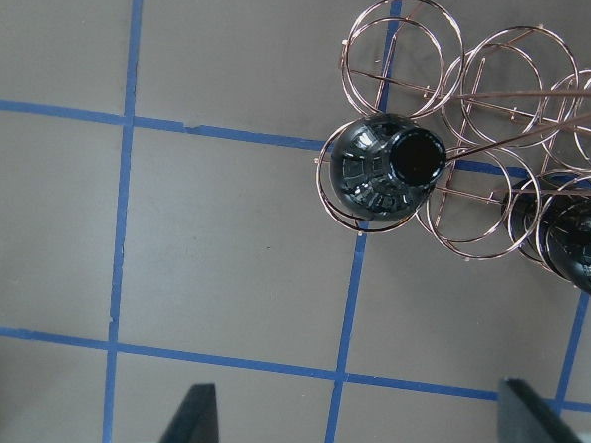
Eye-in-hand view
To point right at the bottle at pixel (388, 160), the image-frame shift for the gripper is up.
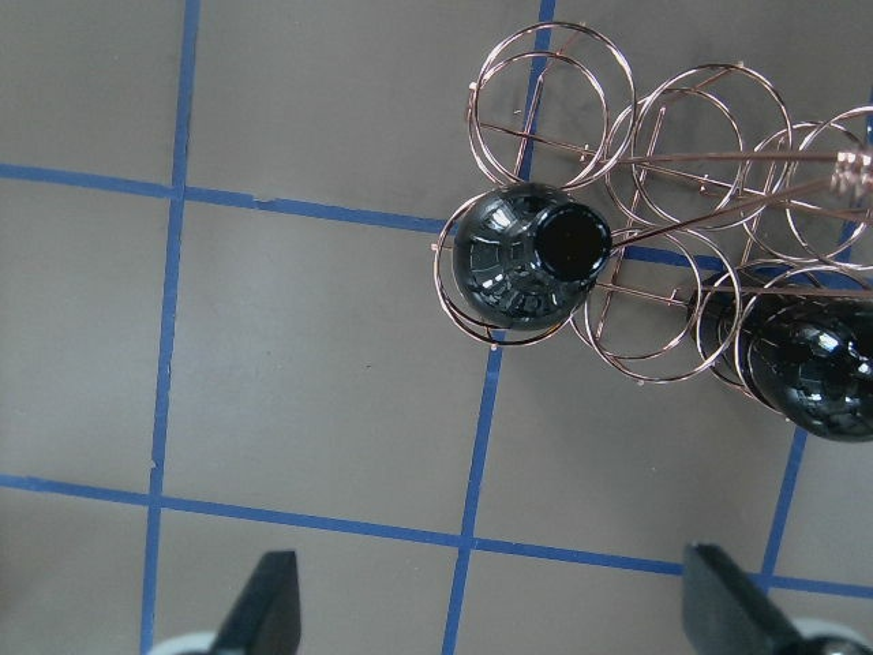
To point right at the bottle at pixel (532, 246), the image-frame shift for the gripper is up.
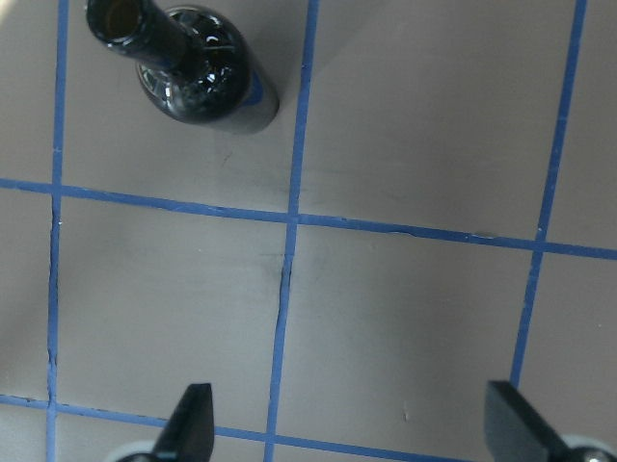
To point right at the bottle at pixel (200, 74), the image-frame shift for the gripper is up.
